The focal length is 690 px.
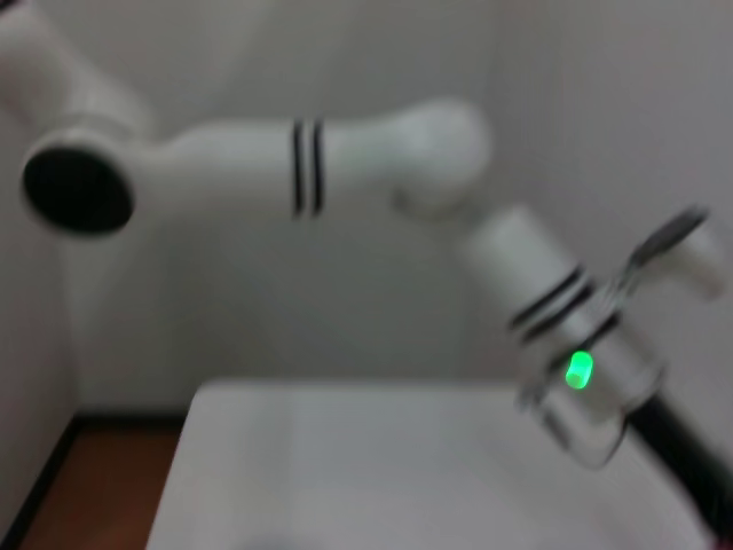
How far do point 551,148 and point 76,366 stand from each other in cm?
129.5

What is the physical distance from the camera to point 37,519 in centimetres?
160.6

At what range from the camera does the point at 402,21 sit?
134.0 cm

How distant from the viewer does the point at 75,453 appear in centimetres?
183.4

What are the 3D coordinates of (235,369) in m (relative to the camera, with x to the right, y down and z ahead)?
(-0.346, 0.231, 1.730)

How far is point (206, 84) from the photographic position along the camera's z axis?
55.75 inches

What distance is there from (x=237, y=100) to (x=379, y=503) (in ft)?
3.25

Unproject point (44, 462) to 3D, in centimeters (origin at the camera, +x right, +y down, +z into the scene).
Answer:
(-80.1, 45.1, 170.1)

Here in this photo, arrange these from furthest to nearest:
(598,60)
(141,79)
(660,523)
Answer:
(141,79) → (598,60) → (660,523)

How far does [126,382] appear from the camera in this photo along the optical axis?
1.78 metres

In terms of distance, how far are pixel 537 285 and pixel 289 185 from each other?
180 millimetres

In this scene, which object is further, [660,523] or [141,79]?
[141,79]

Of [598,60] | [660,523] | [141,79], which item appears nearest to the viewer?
[660,523]

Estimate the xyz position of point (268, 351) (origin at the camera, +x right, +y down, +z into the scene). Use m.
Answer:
(-0.258, 0.182, 1.695)

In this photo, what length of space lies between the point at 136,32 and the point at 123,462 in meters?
1.07

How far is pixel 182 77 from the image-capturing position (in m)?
1.42

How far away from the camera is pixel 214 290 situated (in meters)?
1.64

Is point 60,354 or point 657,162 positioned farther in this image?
point 60,354

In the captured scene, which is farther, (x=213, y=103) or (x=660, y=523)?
(x=213, y=103)

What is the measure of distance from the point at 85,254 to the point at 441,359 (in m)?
0.87

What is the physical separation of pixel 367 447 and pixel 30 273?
1099 millimetres

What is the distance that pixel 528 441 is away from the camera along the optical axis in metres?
0.78

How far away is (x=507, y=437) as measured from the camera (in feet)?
2.59
